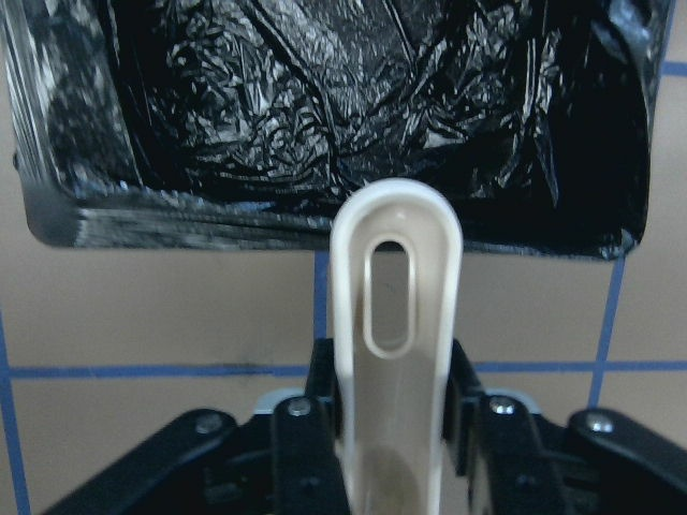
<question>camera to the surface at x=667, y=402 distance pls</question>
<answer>roughly 0.432 metres</answer>
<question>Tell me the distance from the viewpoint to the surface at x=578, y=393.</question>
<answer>roughly 0.419 metres</answer>
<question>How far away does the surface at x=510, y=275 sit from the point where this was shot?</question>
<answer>roughly 0.386 metres</answer>
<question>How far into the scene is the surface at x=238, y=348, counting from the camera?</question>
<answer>roughly 0.375 metres</answer>
